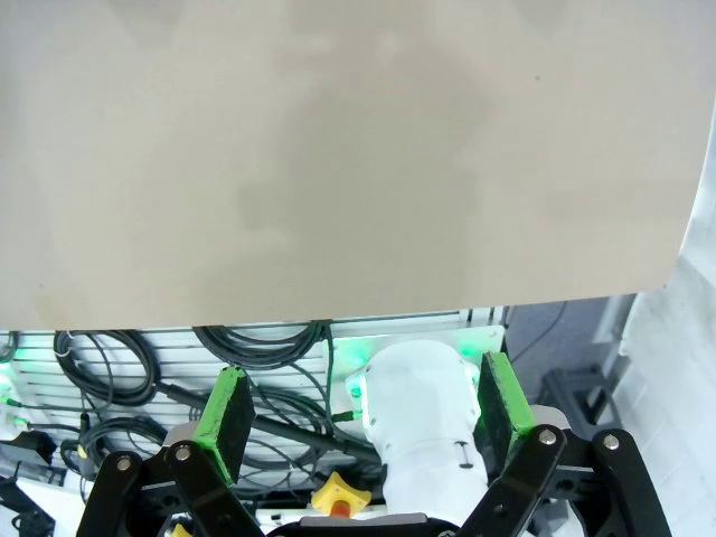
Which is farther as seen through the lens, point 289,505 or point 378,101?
point 289,505

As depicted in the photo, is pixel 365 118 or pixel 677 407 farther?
pixel 677 407

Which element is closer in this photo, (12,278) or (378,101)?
(378,101)

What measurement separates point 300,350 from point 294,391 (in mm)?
97

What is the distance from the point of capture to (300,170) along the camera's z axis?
0.828 feet

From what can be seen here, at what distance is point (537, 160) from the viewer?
25.4 centimetres

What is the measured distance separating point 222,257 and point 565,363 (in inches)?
71.77

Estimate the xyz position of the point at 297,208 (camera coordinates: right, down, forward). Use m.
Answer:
(-0.041, -0.047, 0.267)

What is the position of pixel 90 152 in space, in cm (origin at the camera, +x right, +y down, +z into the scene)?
(-18.8, -8.8, 23.1)

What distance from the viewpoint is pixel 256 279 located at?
0.972 feet

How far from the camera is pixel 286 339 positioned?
517 millimetres

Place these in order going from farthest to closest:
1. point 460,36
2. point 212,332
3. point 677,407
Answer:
point 677,407
point 212,332
point 460,36

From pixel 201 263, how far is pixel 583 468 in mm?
273

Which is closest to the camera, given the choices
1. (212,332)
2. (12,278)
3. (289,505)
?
(12,278)

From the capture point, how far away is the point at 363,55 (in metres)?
0.21

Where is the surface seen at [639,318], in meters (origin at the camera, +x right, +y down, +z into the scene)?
(1.176, 0.166, 1.418)

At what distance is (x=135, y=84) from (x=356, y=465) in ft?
2.20

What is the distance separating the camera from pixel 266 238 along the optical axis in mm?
278

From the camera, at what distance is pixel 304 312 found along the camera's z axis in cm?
31.5

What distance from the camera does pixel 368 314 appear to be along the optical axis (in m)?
0.32

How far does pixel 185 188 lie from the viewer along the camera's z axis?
9.98 inches

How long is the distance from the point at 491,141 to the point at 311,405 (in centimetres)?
46.9

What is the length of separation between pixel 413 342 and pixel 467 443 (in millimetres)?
153
